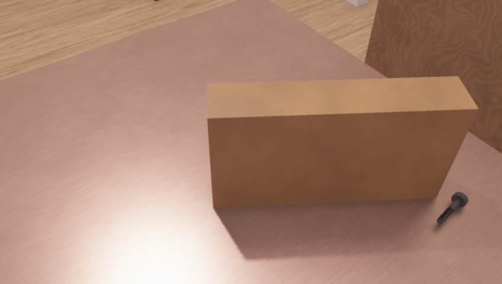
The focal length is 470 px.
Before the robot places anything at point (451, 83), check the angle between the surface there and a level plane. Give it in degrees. 0
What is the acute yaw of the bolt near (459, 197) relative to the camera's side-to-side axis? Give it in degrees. 44
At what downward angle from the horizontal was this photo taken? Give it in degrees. 45
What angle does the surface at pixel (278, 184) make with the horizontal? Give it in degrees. 90
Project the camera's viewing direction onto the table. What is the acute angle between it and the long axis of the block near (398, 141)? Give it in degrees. 85
